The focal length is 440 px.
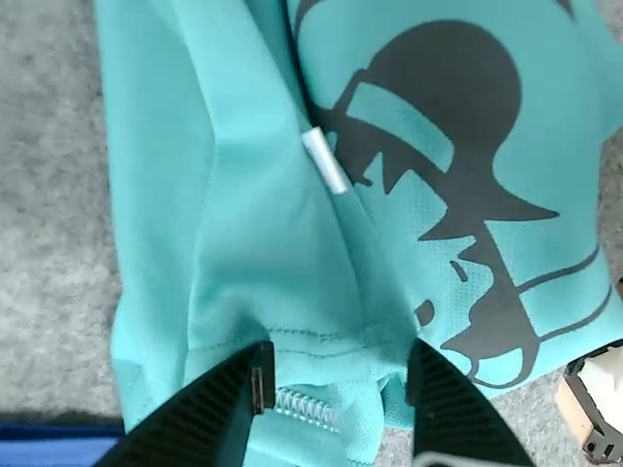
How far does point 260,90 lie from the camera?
116mm

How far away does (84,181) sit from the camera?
0.141m

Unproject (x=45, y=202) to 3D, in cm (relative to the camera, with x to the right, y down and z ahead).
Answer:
(-8.0, -0.8, 14.0)

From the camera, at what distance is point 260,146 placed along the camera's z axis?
121mm

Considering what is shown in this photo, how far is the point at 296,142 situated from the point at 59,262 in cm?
9.2

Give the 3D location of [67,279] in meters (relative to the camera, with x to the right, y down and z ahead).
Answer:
(-0.080, 0.017, 0.153)

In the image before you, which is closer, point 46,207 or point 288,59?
point 288,59

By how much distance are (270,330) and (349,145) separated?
0.190 feet

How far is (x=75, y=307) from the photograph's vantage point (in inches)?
6.24

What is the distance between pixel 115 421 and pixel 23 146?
0.116 meters

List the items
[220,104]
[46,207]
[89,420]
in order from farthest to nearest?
[89,420], [46,207], [220,104]

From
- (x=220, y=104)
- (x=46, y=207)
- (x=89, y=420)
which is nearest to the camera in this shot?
(x=220, y=104)

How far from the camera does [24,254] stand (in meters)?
0.145

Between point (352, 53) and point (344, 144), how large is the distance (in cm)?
2.4

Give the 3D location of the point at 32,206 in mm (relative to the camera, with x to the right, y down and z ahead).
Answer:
(-84, -7, 140)

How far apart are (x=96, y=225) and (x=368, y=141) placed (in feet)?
0.303

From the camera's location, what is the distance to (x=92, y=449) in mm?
181

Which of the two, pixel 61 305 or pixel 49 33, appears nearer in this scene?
pixel 49 33

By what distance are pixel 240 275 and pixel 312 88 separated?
56 millimetres

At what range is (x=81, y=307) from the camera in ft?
0.522

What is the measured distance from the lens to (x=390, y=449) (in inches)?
8.94

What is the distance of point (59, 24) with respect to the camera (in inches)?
4.80

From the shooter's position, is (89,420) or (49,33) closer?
(49,33)
